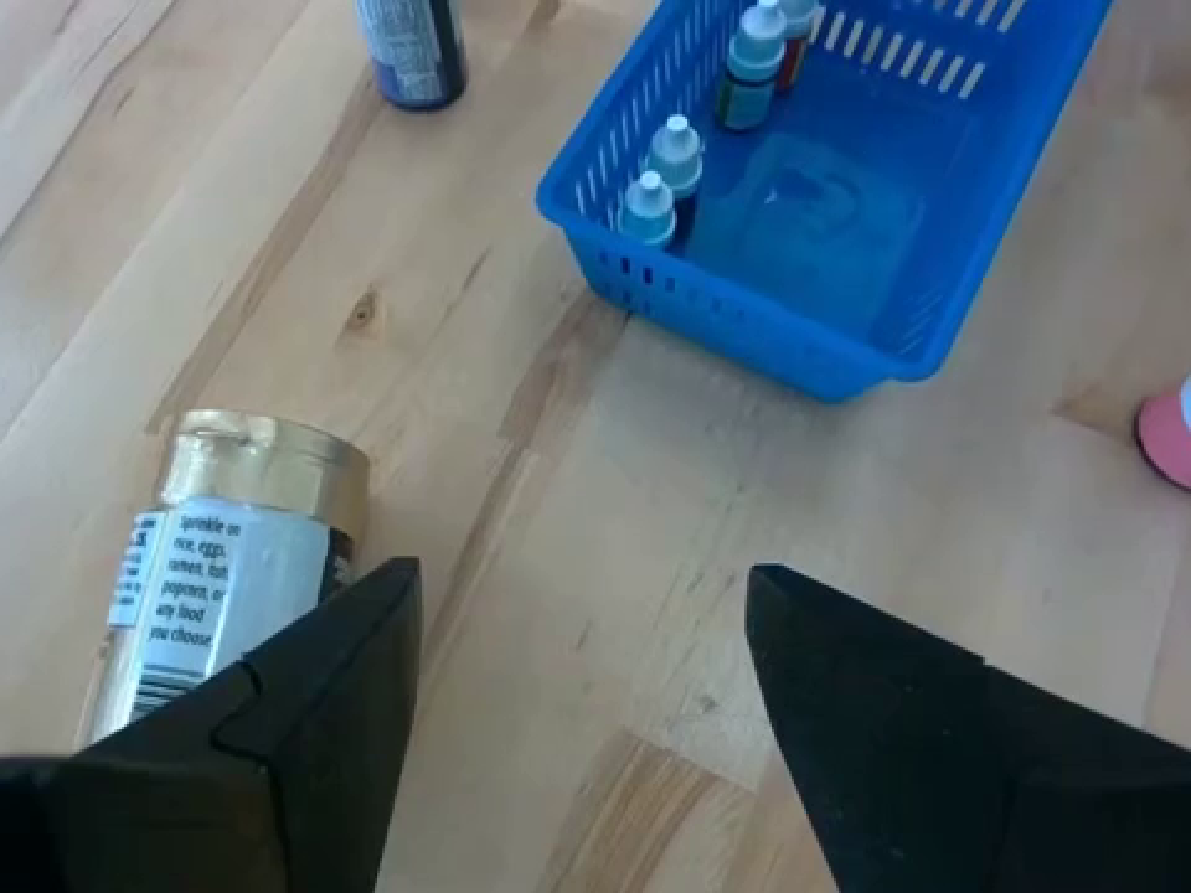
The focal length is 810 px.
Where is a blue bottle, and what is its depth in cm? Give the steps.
Location: (403, 73)
Endpoints: (373, 54), (462, 54)
Size in the image = 462 - 373 = 89 px
True size ≈ 3.1 cm
Distance = focal length × true size / size in the image = 810 × 3.1 / 89 = 28.2 cm
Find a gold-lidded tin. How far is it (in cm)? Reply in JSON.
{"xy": [244, 542], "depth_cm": 19.3}
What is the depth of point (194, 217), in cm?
29.4
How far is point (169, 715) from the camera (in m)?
0.064
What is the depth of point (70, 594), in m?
0.251
